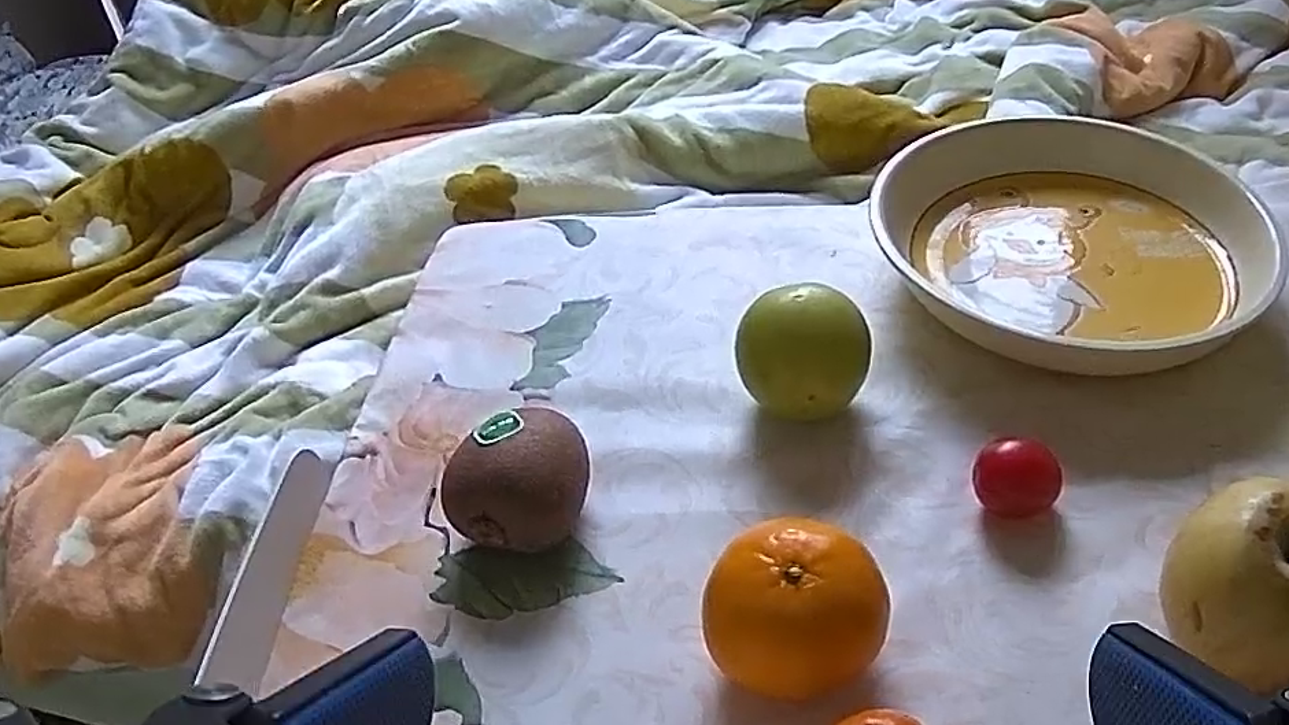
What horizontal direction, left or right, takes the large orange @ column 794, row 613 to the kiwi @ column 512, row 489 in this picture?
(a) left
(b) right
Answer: a
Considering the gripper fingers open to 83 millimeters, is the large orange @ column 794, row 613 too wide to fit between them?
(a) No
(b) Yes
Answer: a
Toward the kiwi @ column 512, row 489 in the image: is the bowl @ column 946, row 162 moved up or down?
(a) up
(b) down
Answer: b
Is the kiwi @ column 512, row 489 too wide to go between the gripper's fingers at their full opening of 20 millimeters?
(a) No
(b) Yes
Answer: b
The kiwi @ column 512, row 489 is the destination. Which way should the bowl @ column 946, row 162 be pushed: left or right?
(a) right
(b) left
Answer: b
